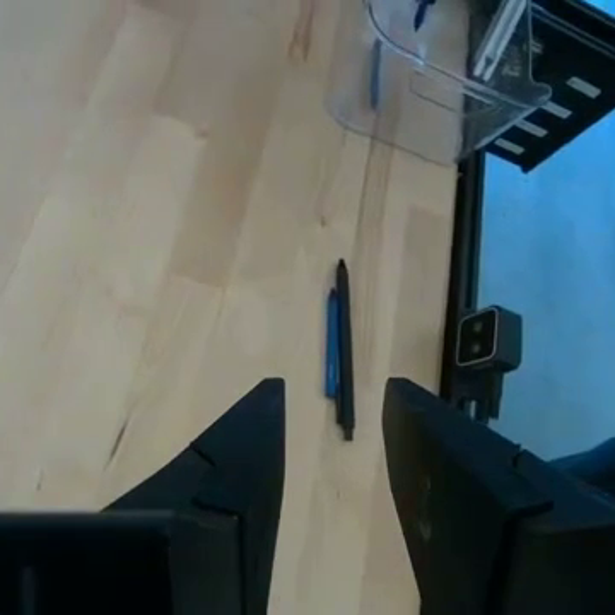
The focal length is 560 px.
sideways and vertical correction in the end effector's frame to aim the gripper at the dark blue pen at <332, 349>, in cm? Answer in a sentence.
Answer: In the tool frame, pointing the fingers straight at the dark blue pen at <332, 349> calls for a shift of 2.5 centimetres right and 11.7 centimetres down.
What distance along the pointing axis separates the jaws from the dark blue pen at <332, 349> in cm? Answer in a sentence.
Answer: The gripper's remaining advance to be level with the dark blue pen at <332, 349> is 29.6 centimetres.
